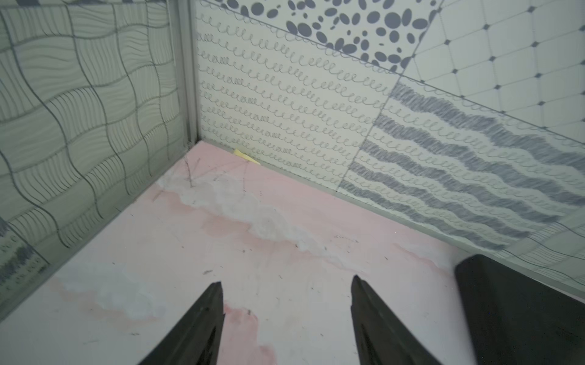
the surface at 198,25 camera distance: 39.1 centimetres
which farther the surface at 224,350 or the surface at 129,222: the surface at 129,222
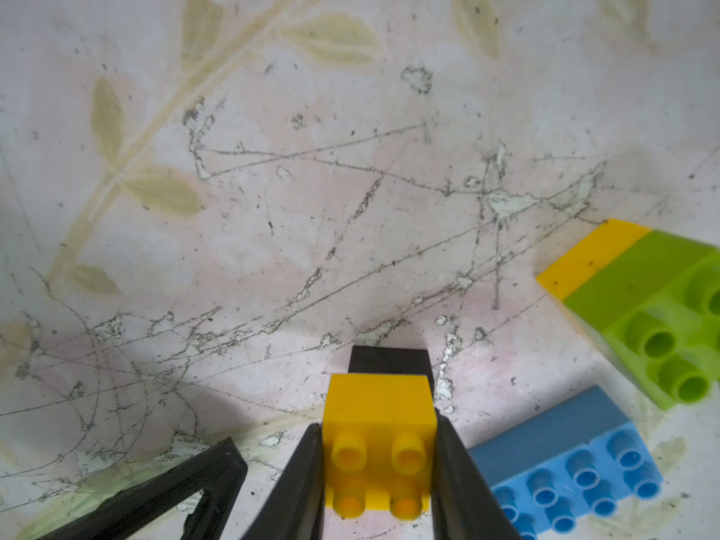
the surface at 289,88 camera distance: 10.0 centimetres
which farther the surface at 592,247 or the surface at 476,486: the surface at 592,247
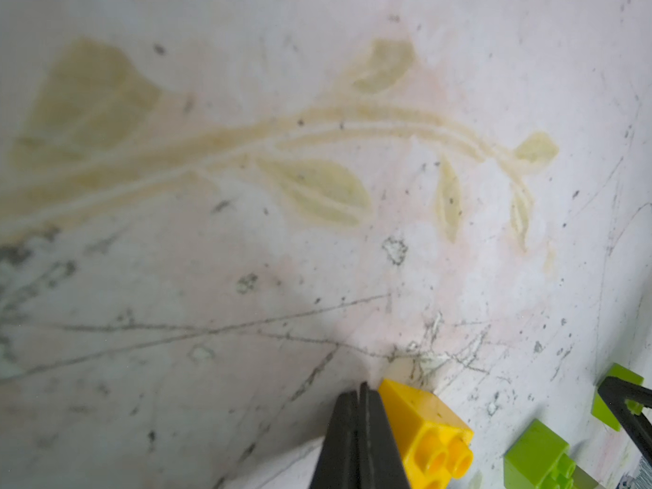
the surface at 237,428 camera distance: 8.2 centimetres
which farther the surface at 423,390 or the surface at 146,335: the surface at 423,390
